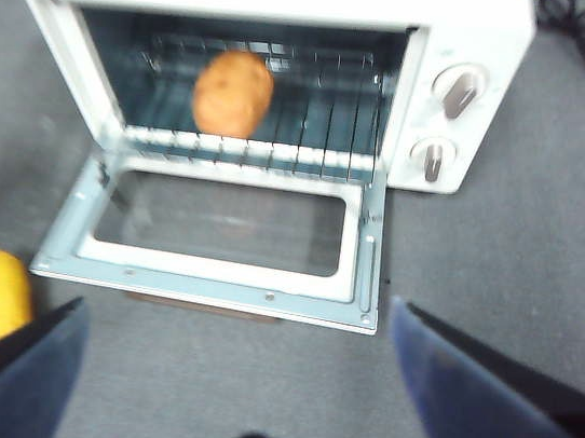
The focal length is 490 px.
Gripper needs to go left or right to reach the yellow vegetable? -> left
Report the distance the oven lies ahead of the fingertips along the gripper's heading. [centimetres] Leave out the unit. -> 34.5
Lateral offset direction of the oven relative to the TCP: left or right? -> left
